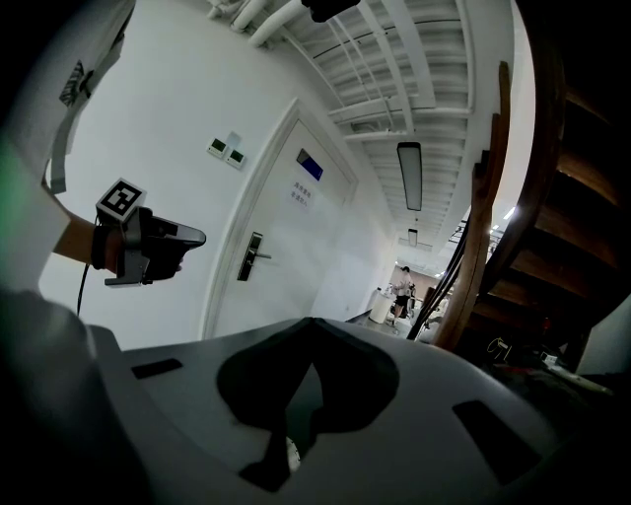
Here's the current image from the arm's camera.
### Next: the spot at pixel (329, 203) or the spot at pixel (390, 210), which is closer to the camera?
The spot at pixel (329, 203).

### Depth estimate for the spot at pixel (259, 205), please.
~2.9 ft.

### camera to the spot at pixel (196, 146) distance pls
~1.7 ft.

### how far is it the spot at pixel (355, 288) to the spot at pixel (390, 210)
~6.0 ft.

### How far off is the spot at pixel (193, 279) from whoever took this picture?
~2.2 ft.

### So is the spot at pixel (399, 329) further from the camera than 16 ft, would you say? Reply YES or NO.
NO.

### need distance the spot at pixel (399, 329) to the spot at pixel (196, 146)
~15.0 ft.

### What depth does the camera see the spot at pixel (355, 288) at?
~8.4 ft.

